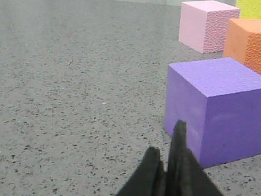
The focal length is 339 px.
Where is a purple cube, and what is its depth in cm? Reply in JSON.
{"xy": [220, 108], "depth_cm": 22.6}
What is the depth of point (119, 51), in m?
0.452
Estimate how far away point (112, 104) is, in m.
0.319
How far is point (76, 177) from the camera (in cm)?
22.5
